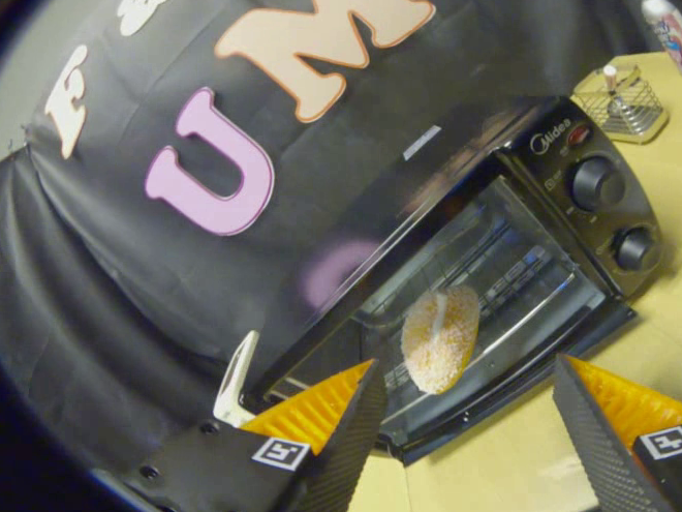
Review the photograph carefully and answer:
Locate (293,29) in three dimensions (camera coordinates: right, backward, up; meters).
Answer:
(-0.146, -0.523, 0.485)

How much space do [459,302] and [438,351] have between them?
41 mm

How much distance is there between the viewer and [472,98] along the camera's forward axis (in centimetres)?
56.6

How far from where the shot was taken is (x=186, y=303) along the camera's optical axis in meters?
0.87

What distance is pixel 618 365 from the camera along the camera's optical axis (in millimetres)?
182

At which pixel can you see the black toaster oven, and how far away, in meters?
(586, 189), 0.144 meters

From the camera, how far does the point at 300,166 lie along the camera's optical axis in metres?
0.67

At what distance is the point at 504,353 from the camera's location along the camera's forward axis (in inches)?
9.53

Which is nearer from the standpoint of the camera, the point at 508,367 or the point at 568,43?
the point at 508,367

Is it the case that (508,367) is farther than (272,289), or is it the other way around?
(272,289)

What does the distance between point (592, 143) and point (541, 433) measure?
25.3 centimetres

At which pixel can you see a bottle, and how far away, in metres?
(674, 32), 0.191 metres

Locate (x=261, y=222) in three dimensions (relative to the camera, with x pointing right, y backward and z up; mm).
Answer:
(-181, -743, 79)

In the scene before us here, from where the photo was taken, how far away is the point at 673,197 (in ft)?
0.68

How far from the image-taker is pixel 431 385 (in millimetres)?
209

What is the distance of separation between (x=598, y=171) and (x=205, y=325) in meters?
0.97

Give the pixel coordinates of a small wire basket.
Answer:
[622,103]

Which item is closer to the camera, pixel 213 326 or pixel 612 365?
pixel 612 365

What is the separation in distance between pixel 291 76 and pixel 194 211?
0.40 m

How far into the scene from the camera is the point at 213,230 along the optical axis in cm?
76.3
